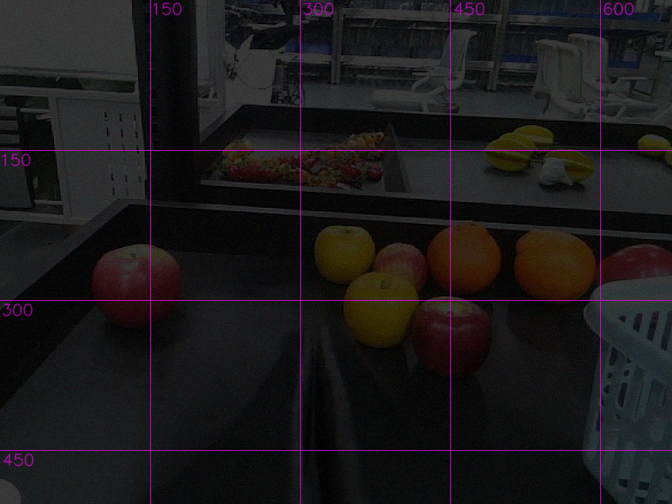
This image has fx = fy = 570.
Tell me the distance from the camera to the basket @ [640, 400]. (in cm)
In camera coordinates, the basket @ [640, 400] has a depth of 40.4 centimetres.
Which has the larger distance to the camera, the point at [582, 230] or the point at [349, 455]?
Of the point at [582, 230] and the point at [349, 455], the camera is farther from the point at [582, 230].
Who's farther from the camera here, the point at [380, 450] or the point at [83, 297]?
Between the point at [83, 297] and the point at [380, 450], the one that lies farther from the camera is the point at [83, 297].
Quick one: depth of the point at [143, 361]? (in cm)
From the lens, the point at [143, 361] is about 57.6 centimetres away.
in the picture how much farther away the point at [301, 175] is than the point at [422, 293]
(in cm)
The depth of the point at [301, 175] exceeds that of the point at [422, 293] by 37.3 centimetres.
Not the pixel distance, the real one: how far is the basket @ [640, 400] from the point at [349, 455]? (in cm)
The vector from the basket @ [640, 400] to the point at [349, 455] has a length of 39.7 centimetres.
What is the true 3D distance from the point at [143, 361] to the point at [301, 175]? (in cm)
The distance of the point at [143, 361] from the point at [301, 175] is about 63.3 centimetres.
